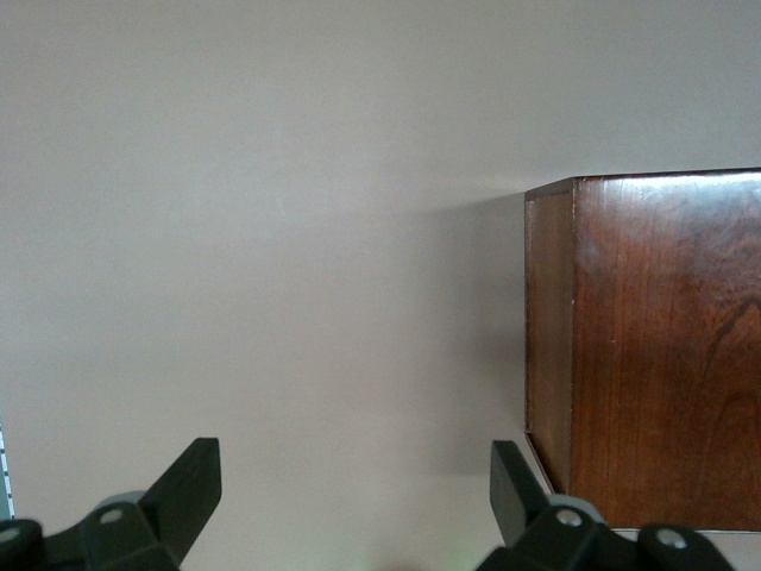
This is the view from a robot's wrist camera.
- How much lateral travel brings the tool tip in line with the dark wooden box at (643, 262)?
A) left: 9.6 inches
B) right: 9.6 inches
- B)
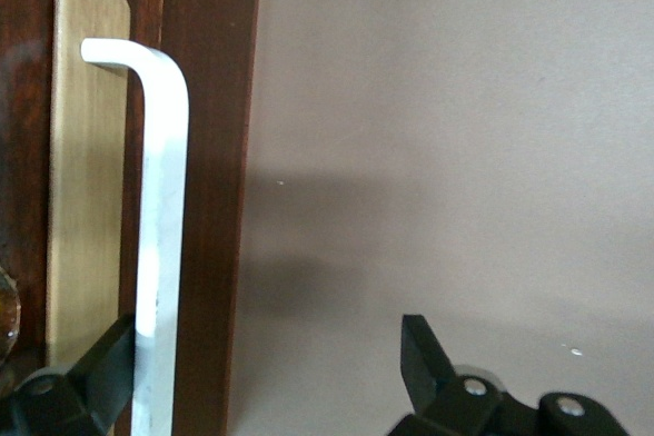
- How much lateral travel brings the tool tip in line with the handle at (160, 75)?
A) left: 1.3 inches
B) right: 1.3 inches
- A)
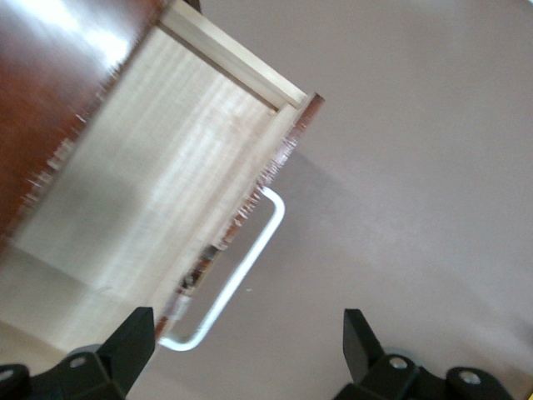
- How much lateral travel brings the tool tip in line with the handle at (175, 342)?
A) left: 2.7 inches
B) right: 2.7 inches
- A)
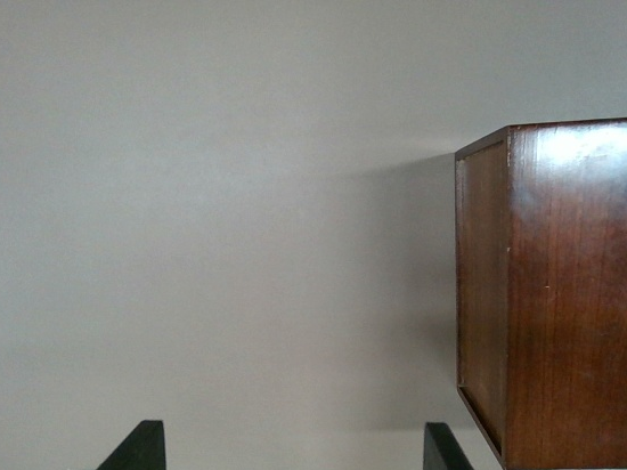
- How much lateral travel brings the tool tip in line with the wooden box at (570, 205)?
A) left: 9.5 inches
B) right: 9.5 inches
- B)
